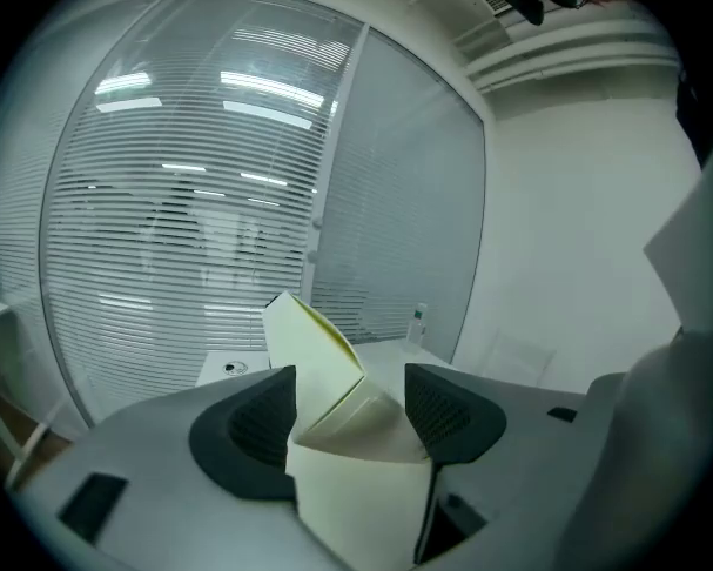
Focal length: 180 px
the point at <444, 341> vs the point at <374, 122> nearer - the point at <374, 122>
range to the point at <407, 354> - 0.681 m
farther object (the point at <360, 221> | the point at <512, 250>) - the point at <512, 250>
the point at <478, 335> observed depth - 1.023 m
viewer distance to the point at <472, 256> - 1.031 m
